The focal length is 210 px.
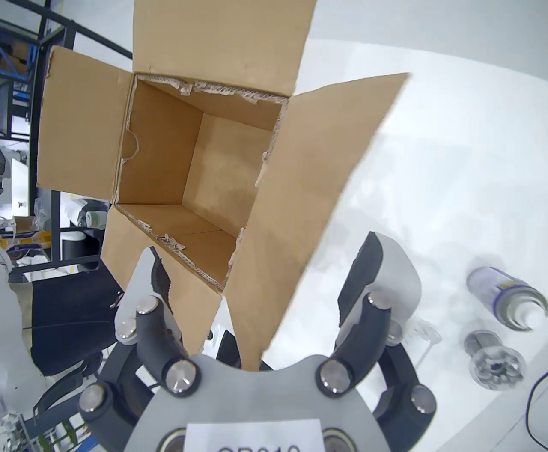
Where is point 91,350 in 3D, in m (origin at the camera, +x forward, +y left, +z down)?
(0.716, 0.640, 0.461)

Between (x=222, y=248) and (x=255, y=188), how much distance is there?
128 mm

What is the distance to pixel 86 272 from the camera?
0.799 meters

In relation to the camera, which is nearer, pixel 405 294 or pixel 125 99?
pixel 405 294

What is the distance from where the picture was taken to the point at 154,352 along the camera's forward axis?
6.4cm

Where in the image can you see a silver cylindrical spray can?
[507, 296]

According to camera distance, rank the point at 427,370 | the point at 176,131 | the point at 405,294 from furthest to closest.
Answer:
the point at 176,131
the point at 427,370
the point at 405,294

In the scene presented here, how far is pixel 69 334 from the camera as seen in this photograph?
2.193 ft

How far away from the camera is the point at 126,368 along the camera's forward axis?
0.227ft

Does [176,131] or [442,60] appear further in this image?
[176,131]

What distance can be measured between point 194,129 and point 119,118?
0.146 metres

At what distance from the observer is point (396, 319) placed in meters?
0.078

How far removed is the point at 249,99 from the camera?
8.88 inches

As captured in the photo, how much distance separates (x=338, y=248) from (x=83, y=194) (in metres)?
0.456

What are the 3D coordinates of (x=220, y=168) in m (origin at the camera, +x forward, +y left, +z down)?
(0.440, 0.102, -0.117)

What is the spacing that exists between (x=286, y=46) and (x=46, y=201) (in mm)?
825

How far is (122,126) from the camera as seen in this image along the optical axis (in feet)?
1.148

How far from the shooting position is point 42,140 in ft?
0.954
